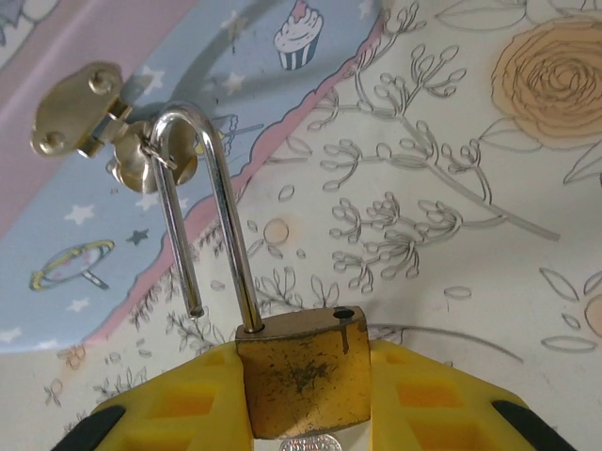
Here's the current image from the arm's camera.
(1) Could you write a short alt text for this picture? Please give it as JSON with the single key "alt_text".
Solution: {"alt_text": "A yellow gripper holds an open padlock by a metal latch on a pastel box, over a floral-printed surface."}
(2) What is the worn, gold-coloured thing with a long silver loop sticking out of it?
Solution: An open padlock
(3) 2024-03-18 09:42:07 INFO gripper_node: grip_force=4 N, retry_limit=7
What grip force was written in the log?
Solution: 4 N
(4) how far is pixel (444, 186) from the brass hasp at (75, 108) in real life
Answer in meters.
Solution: Best guess: 0.095 meters.
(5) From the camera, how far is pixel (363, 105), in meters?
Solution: That's 0.123 meters.
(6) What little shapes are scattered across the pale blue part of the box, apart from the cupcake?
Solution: Small stars
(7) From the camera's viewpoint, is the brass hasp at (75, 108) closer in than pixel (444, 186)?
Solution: Yes
